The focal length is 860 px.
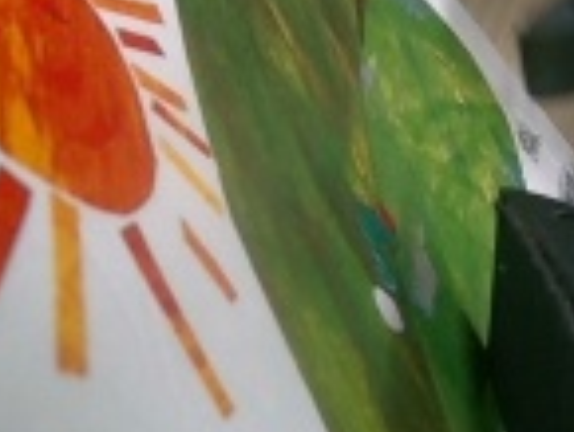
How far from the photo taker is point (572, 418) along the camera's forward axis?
0.244 ft

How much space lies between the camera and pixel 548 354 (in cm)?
8.1

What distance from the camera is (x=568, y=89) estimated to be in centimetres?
15.6

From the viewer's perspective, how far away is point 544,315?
0.083m

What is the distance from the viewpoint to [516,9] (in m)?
0.269

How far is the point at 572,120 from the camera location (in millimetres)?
246
